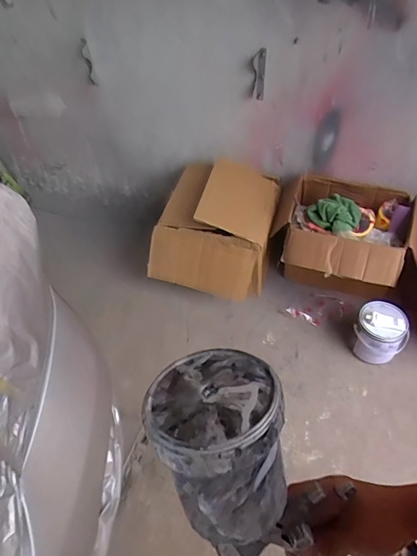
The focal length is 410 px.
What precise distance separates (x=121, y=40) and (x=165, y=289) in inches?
38.47

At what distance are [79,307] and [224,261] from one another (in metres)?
0.650

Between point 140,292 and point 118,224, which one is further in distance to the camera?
point 118,224

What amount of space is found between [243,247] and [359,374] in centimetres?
61.8

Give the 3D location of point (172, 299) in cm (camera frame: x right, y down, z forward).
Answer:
(-14.5, 8.7, 164.5)

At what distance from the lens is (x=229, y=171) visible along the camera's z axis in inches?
64.37

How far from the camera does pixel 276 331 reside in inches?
63.05

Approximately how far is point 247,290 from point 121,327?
1.809 ft

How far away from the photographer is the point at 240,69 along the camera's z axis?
147.8 centimetres

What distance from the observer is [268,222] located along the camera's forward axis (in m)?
1.562

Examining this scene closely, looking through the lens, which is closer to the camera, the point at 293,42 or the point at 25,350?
the point at 25,350

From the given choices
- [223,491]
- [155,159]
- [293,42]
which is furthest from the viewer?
[155,159]

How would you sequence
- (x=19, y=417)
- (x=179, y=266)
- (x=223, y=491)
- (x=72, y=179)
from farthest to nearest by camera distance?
(x=72, y=179), (x=179, y=266), (x=19, y=417), (x=223, y=491)

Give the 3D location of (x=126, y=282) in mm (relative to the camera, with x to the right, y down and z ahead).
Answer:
(-348, 20, 1724)

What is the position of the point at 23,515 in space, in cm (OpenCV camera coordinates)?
(-22.9, 29.5, 50.3)

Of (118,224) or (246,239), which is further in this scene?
(118,224)

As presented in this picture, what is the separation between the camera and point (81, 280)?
1730 mm

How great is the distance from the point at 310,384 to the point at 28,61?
1.760 meters

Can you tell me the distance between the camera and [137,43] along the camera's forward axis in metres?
1.557

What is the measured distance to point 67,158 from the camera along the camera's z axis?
211.3cm

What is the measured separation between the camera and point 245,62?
145.5 centimetres

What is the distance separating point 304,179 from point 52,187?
4.574 ft

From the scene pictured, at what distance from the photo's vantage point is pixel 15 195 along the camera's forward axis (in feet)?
1.971
